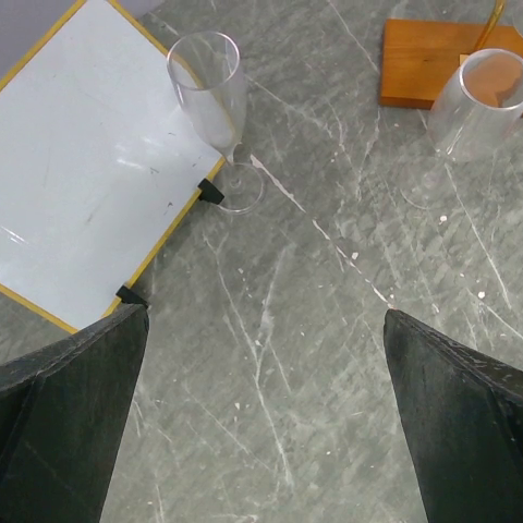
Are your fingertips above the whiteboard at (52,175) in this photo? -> no
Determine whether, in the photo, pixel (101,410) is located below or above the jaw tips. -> below
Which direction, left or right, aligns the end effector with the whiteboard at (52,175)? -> left
